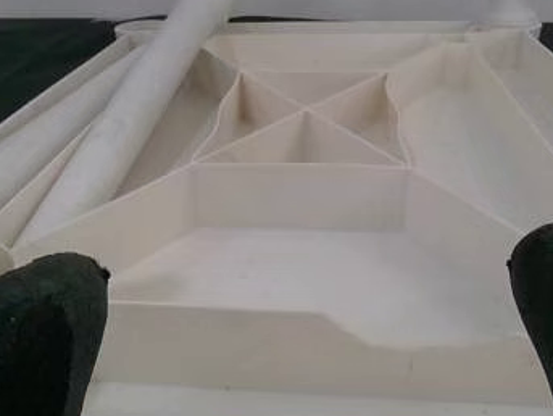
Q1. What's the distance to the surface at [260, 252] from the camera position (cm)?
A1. Looks like 27.2 cm.

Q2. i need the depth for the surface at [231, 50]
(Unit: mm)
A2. 506 mm.

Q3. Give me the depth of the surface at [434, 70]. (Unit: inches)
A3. The surface at [434, 70] sits about 18.3 in away.

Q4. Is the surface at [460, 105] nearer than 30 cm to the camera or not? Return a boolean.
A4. false

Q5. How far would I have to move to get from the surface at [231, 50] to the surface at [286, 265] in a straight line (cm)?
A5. 28.4 cm or so.

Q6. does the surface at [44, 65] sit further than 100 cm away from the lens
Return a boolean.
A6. false

